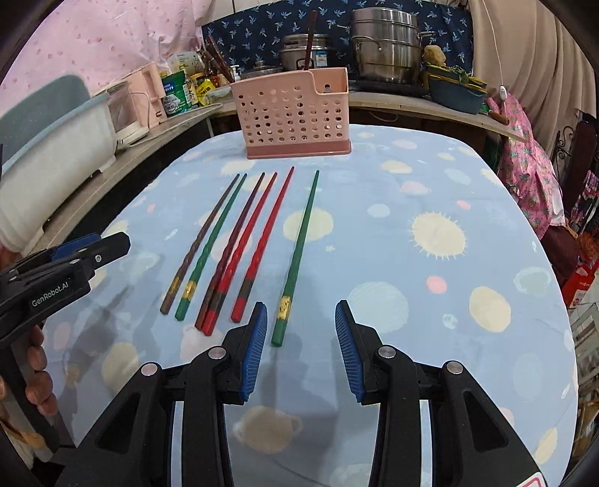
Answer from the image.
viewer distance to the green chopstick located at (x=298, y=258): 209 mm
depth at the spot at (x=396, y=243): 209 mm
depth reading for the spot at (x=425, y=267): 185 mm
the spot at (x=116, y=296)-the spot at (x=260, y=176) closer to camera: the spot at (x=116, y=296)
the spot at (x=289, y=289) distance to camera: 186 mm
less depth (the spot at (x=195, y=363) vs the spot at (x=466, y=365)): the spot at (x=195, y=363)
